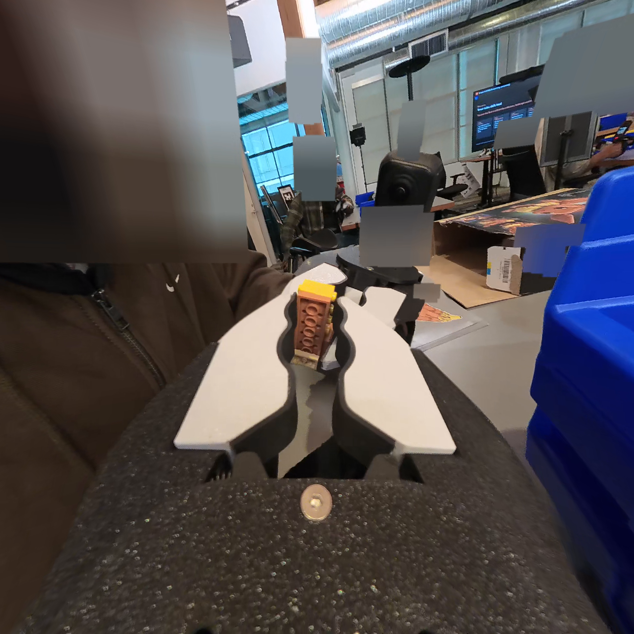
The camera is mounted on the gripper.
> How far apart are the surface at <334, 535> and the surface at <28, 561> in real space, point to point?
roughly 21.0cm
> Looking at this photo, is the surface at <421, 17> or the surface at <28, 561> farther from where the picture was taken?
the surface at <421, 17>
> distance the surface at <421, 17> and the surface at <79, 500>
roughly 598.9cm
